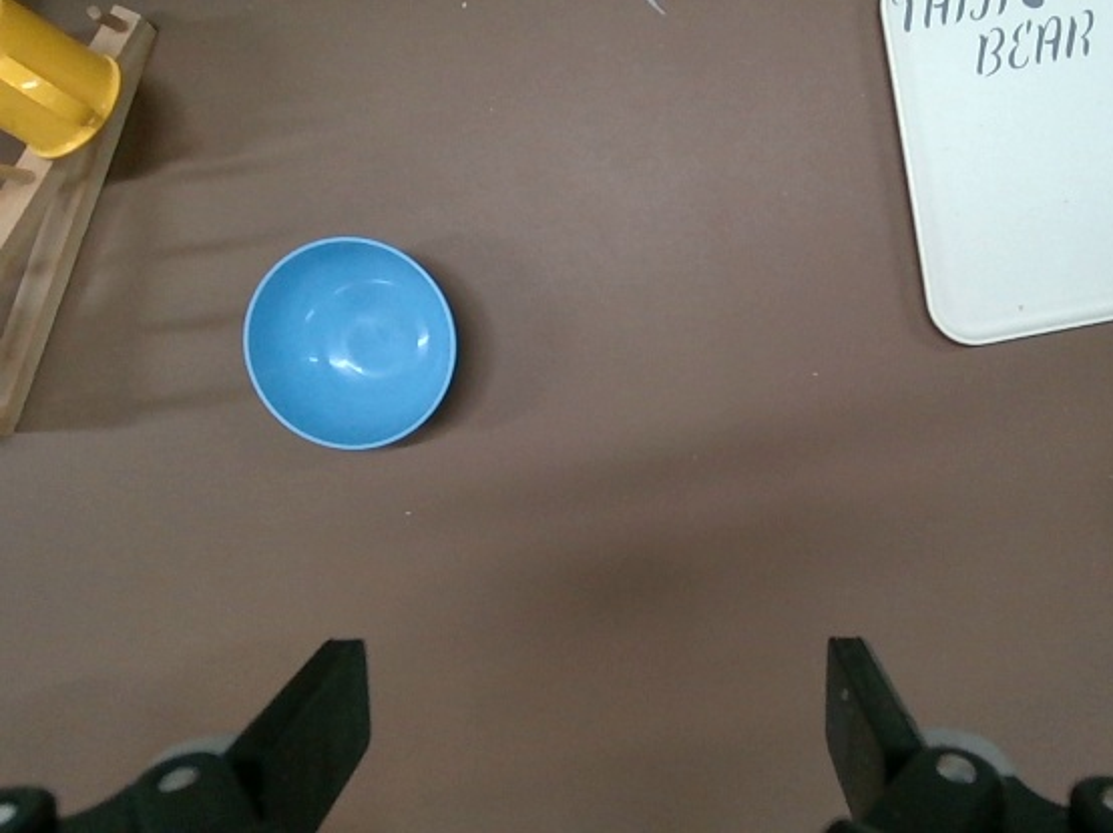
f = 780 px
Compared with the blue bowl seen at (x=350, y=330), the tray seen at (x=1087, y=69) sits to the right in the photo.
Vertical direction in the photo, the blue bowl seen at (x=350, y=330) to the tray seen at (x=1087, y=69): up.
